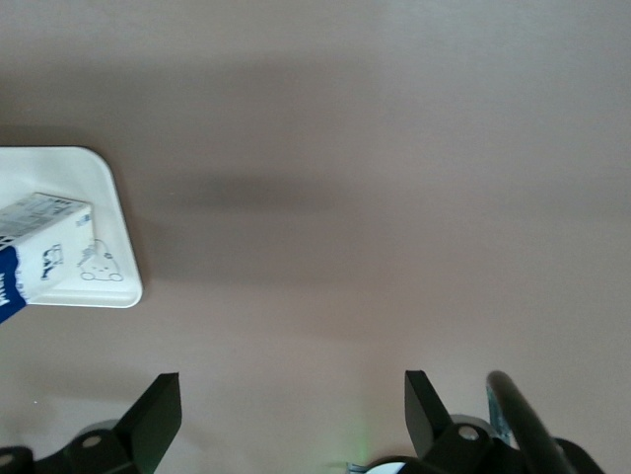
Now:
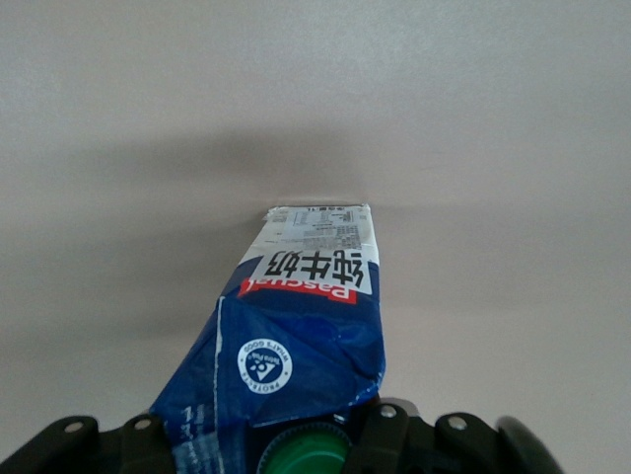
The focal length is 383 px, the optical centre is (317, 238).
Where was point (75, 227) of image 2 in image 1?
[355, 192]
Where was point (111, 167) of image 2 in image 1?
[395, 156]
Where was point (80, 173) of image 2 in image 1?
[372, 157]
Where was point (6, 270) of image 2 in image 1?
[298, 213]
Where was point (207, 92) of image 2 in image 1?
[479, 115]
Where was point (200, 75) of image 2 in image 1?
[478, 104]
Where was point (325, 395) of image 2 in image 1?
moved
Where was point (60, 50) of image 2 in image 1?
[389, 76]
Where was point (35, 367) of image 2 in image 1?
[291, 280]
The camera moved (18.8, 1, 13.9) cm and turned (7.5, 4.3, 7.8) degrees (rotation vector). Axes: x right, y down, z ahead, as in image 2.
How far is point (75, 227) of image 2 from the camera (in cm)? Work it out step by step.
Match in image 1: (355, 192)
Lens distortion: small
Without the rotation = (355, 192) rotated by (-7.5, -4.3, -7.8) degrees = (323, 240)
Shift in x = 323 - 75 = 248 px
Pixels from centre = 323 - 317 = 6 px
Depth = (focal length * move right - pixels from centre * move ahead) / shift = (383 * 18.8 - 6 * 13.9) / 248 = (7200.4 - 83.4) / 248 = 7117 / 248 = 28.7 cm
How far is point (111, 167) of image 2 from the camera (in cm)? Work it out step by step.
Match in image 1: (395, 156)
Lens distortion: small
Without the rotation = (395, 156) rotated by (-7.5, -4.3, -7.8) degrees = (356, 200)
Shift in x = 356 - 111 = 245 px
Pixels from centre = 356 - 317 = 39 px
Depth = (focal length * move right - pixels from centre * move ahead) / shift = (383 * 18.8 - 39 * 13.9) / 245 = (7200.4 - 542.1) / 245 = 6658.3 / 245 = 27.2 cm
